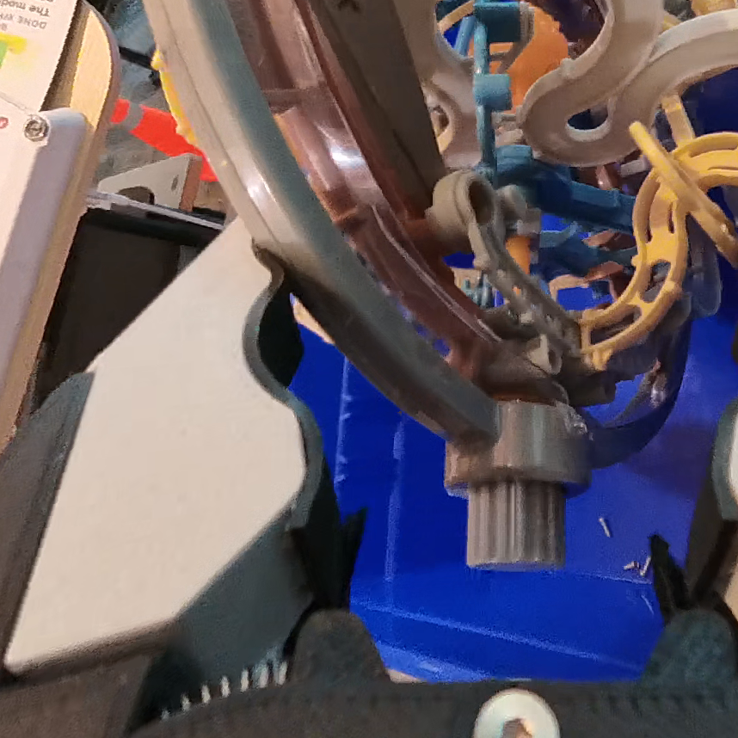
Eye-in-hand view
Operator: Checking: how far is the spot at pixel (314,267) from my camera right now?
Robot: 0.111 metres.
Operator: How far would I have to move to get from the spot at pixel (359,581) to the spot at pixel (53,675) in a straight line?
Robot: 0.188 metres.
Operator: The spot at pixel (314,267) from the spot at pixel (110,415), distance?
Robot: 0.036 metres.
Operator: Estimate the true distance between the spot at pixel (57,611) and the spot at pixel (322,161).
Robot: 0.075 metres.
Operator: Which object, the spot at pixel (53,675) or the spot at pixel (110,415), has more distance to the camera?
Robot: The spot at pixel (110,415).
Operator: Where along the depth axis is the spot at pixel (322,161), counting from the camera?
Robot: 0.118 metres.
